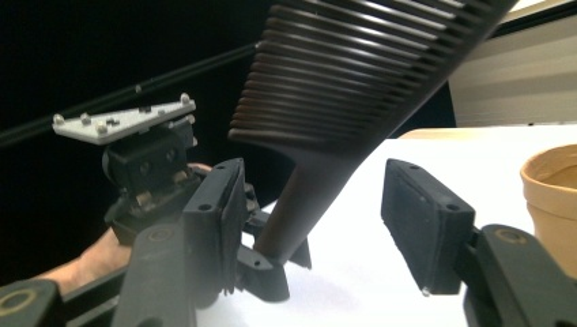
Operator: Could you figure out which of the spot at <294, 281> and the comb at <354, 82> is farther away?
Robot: spot at <294, 281>
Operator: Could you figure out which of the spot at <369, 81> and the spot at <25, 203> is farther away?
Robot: spot at <25, 203>
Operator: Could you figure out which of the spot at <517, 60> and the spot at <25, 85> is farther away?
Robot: spot at <517, 60>
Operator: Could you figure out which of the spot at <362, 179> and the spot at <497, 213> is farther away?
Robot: spot at <362, 179>
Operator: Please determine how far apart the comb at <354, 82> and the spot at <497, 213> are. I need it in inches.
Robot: 10.5
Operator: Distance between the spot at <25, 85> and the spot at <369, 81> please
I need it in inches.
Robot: 44.5
